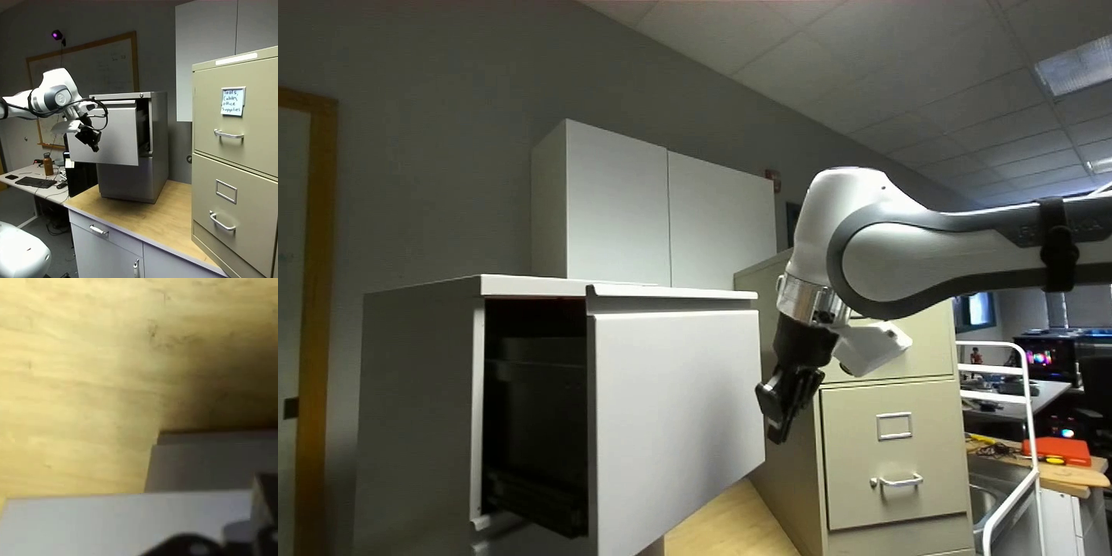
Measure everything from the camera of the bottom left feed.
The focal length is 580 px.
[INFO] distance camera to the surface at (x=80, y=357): 64.3 centimeters
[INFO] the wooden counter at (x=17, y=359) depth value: 66.0 centimeters
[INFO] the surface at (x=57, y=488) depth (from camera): 79.4 centimeters
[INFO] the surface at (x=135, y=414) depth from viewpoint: 68.2 centimeters
